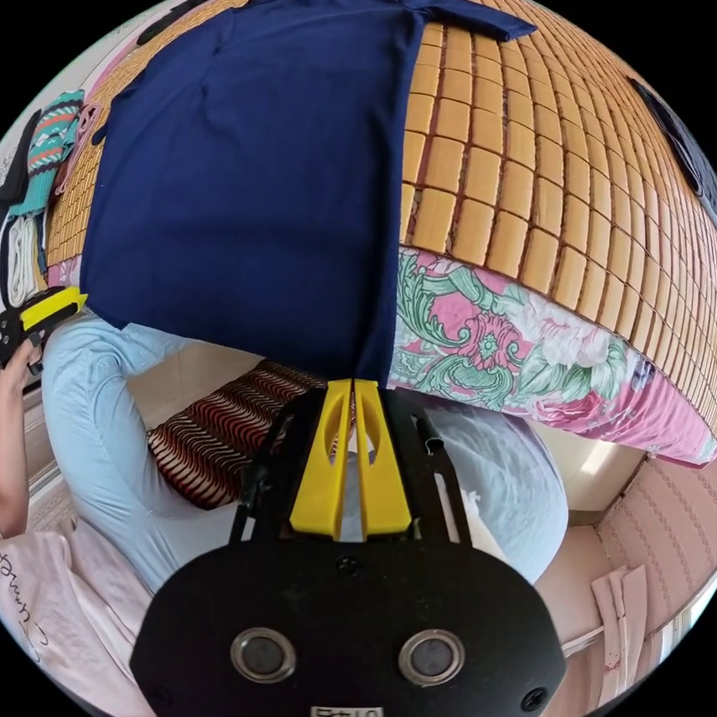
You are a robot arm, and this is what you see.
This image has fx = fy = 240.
How far back from the lens is the point at (246, 200)? Roughly is fine. Write numbers in words.
Answer:
Thirteen centimetres
Give me the range from the camera to the point at (553, 354). Roughly is fine. Write numbers in words.
Answer:
Thirteen centimetres
please estimate depth for the point at (163, 225)
Roughly is fine. Write numbers in words.
Answer:
Fourteen centimetres
Check whether the distance from the camera to the point at (460, 278) exceeds 30 centimetres. (yes/no)
Answer:
No
Checking: how far is the point at (312, 262) from my camera right now? Roughly is fine. Write numbers in words.
Answer:
Fourteen centimetres
Depth to the point at (211, 235), please. Roughly is fine. Write numbers in words.
Answer:
Fourteen centimetres
Is the point at (283, 257) more than 20 centimetres from where the picture was taken? (yes/no)
Answer:
No
